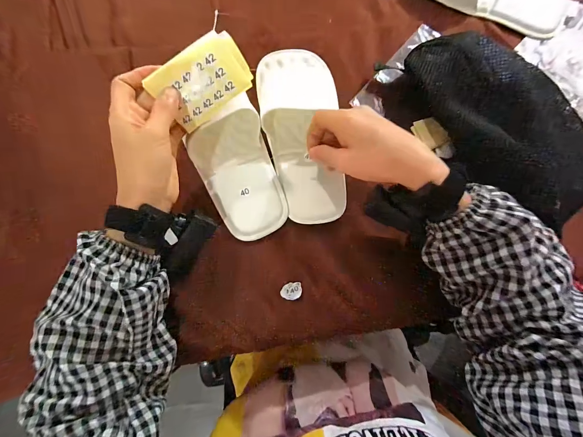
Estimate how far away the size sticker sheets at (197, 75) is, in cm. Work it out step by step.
Opposite edges: (150, 95), (231, 36)
Real span ≈ 9.9 cm
Apparent span = √((231 − 150)² + (95 − 36)²) = 100 px
Focal length ≈ 280 px
Distance = focal length × real span / apparent span = 280 × 9.9 / 100 = 27.7 cm
